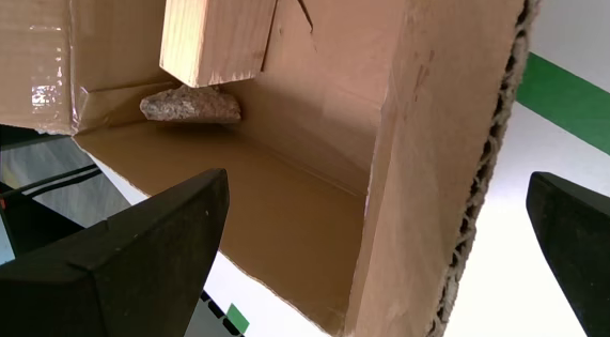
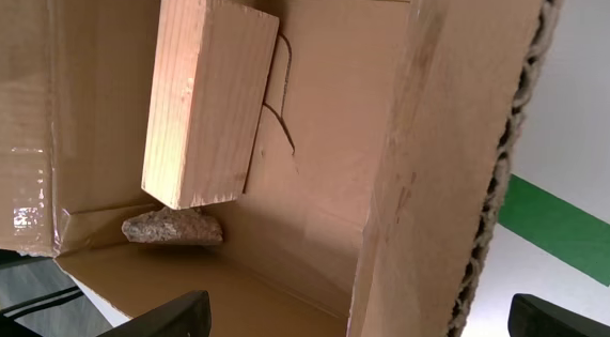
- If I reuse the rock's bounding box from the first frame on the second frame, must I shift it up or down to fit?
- Down.
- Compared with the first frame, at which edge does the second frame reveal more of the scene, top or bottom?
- Top.
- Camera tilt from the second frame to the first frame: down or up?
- Down.
